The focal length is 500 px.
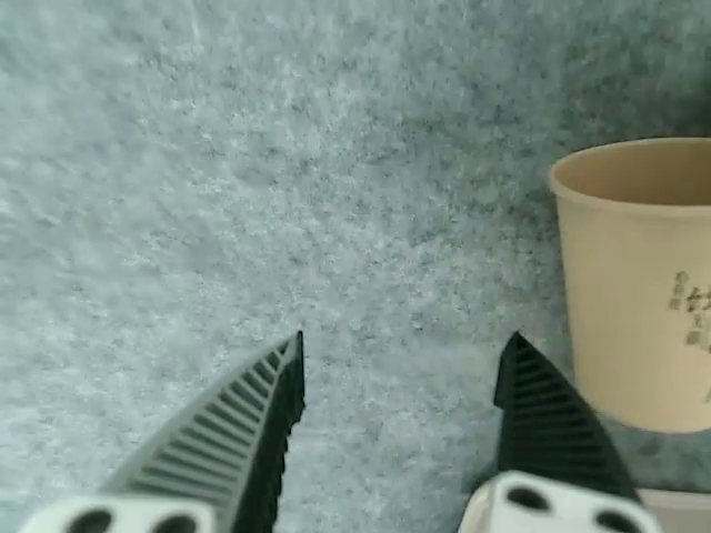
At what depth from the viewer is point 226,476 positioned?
0.082 m

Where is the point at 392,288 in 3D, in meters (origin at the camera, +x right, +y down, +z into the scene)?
(0.016, 0.010, 0.204)

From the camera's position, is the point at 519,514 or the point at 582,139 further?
the point at 582,139

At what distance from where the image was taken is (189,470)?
0.083 metres

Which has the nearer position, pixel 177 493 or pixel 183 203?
pixel 177 493

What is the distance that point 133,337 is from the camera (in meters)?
0.214

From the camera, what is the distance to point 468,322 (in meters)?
0.208

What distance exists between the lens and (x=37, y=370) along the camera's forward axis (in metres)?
0.221

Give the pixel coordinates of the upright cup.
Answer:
[644,279]

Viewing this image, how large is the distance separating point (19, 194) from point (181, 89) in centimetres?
7.8

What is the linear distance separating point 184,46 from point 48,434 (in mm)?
184

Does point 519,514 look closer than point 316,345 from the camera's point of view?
Yes

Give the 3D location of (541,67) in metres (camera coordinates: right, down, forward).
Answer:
(0.063, -0.067, 0.170)

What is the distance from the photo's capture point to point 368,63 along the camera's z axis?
17.5 centimetres

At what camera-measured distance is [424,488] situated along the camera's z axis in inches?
9.39

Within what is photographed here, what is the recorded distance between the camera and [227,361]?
8.53 inches

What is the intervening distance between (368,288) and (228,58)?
100mm

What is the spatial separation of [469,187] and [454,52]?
4.7 centimetres
